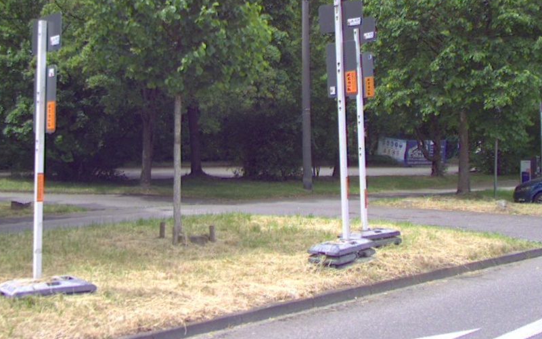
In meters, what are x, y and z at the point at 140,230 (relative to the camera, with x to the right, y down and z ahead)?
(-2.21, 0.99, 11.16)

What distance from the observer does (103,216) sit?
1419cm

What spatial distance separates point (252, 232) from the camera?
35.8ft

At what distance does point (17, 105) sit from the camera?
22462 millimetres

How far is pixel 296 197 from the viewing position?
21239mm

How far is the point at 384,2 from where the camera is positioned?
67.5 ft

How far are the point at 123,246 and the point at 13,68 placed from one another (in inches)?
631

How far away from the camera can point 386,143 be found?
53687mm

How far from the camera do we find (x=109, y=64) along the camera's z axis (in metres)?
9.81

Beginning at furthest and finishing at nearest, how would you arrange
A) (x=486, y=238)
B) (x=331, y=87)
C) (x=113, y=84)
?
(x=113, y=84) > (x=486, y=238) > (x=331, y=87)

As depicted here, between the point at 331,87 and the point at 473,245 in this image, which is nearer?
the point at 331,87

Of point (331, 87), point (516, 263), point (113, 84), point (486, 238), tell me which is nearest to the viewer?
point (331, 87)

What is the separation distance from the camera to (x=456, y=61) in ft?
67.5

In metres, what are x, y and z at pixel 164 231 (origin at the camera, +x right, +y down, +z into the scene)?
(-1.65, 0.93, 10.28)

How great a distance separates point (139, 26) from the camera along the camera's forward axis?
8.96 meters

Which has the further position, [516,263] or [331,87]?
[516,263]

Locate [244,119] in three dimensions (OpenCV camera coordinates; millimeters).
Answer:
(-1244, -2154, 29982)

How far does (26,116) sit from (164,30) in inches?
585

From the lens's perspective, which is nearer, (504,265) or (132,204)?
(504,265)

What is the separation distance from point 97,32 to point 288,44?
1769 cm

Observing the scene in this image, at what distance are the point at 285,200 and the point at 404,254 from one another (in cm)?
1093

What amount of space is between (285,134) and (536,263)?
19788 millimetres

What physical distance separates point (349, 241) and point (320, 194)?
14.8 m
